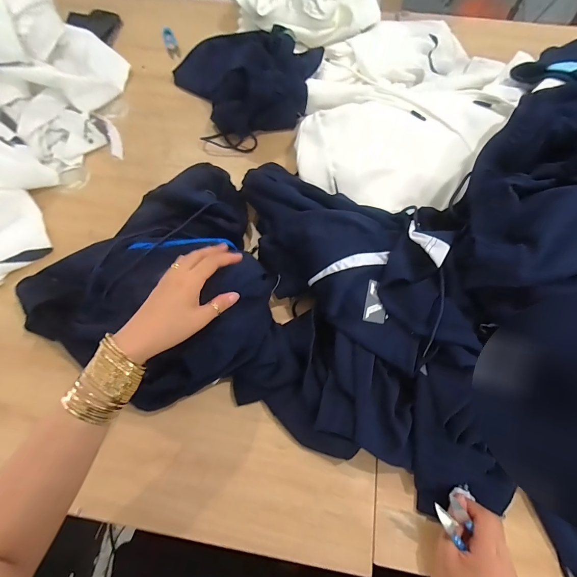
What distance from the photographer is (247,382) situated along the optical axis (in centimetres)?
41.9

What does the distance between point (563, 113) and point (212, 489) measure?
618 mm

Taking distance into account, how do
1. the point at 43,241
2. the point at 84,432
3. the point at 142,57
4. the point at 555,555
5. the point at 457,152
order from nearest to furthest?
the point at 84,432 < the point at 555,555 < the point at 457,152 < the point at 43,241 < the point at 142,57

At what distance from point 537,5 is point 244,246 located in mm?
2374

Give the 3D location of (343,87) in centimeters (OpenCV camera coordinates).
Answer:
(11.6, -42.1, 66.2)

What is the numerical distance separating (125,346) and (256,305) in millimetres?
172

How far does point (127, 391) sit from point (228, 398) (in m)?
0.152

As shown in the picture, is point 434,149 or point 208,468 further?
point 434,149

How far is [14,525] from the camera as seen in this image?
0.260 meters

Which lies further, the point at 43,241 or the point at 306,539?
the point at 43,241

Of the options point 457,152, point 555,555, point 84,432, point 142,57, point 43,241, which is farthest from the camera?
point 142,57

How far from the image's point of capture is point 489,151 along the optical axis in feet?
1.366

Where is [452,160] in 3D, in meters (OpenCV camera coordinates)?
(0.248, -0.192, 0.477)

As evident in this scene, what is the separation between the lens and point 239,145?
2.083ft

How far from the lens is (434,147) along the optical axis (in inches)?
19.13

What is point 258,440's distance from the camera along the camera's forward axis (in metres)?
0.409

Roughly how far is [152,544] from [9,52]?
2.826 ft

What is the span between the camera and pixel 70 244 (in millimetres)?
534

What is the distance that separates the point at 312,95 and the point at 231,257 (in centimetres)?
46.7

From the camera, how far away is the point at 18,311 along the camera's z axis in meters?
0.463

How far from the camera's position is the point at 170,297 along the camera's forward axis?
0.323 meters

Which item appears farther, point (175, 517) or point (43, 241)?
point (43, 241)

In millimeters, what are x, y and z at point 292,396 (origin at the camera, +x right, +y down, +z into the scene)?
(6, 140, 412)
